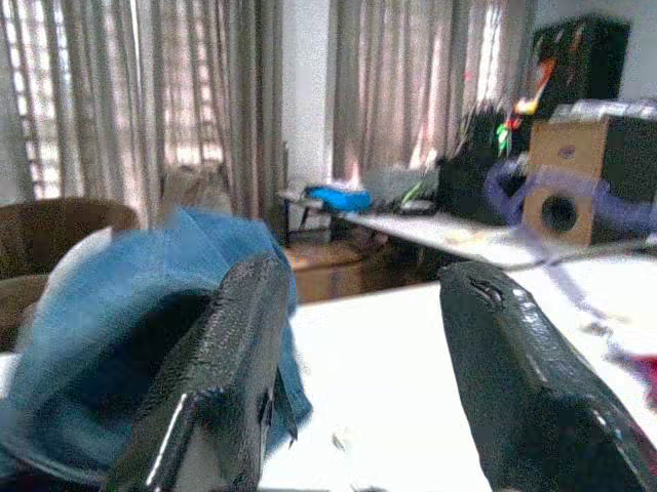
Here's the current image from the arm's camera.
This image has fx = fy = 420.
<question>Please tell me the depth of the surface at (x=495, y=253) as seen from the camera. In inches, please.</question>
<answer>Looks like 40 inches.</answer>
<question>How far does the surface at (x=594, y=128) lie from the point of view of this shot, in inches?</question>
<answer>The camera is 41 inches from the surface at (x=594, y=128).</answer>
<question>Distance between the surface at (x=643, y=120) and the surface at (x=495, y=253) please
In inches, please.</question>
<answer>Roughly 21 inches.</answer>
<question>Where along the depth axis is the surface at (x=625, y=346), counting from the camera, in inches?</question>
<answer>Around 21 inches.</answer>
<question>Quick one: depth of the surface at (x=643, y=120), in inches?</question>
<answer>About 42 inches.</answer>
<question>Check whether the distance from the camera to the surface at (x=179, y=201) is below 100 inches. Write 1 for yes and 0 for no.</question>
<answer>1</answer>
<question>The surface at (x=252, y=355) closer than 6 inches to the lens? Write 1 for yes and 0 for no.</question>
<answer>1</answer>
